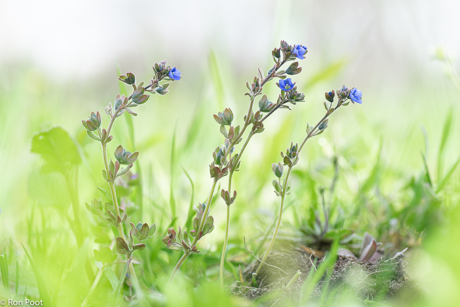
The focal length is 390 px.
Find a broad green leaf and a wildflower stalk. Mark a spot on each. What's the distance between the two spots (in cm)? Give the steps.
Broad green leaf: pixel (56, 149), depth ≈ 18.0 cm
Wildflower stalk: pixel (234, 140), depth ≈ 14.7 cm
Offset in the image plane ≈ 8.2 cm
Depth offset = 18.0 - 14.7 = 3.3 cm
Total distance = √(offset in the image plane² + depth offset²) = √(8.2² + 3.3²) = 8.8 cm
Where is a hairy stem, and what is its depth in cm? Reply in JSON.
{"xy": [227, 208], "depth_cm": 14.3}
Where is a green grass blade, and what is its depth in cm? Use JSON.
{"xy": [172, 170], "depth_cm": 18.0}
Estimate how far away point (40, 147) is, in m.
0.179
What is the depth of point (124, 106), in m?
0.144
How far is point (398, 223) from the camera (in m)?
0.199
